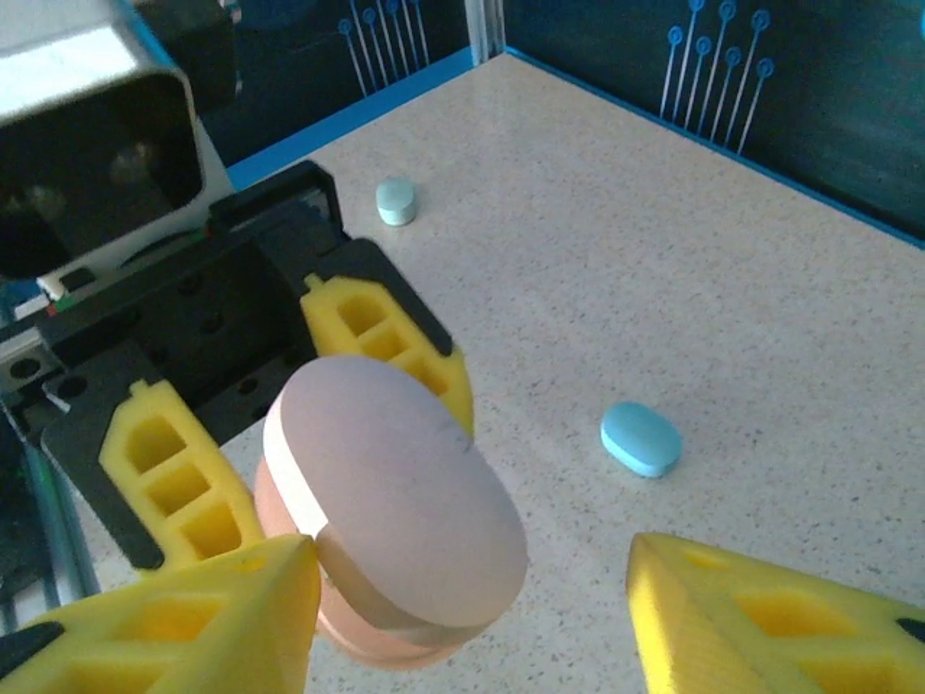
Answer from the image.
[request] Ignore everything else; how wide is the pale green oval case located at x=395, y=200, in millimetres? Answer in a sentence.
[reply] The true width of the pale green oval case located at x=395, y=200 is 42 mm.
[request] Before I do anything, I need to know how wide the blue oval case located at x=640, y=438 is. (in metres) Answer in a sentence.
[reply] The width across the blue oval case located at x=640, y=438 works out to 0.058 m.
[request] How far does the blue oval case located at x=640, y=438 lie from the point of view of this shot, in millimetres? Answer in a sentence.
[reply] The camera is separated from the blue oval case located at x=640, y=438 by 398 mm.
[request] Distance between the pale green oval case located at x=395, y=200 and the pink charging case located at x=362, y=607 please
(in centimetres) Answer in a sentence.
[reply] distance from the pale green oval case located at x=395, y=200 to the pink charging case located at x=362, y=607 is roughly 55.1 cm
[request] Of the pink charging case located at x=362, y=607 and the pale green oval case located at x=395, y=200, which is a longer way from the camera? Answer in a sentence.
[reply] Of the pink charging case located at x=362, y=607 and the pale green oval case located at x=395, y=200, the one with the larger depth is the pale green oval case.
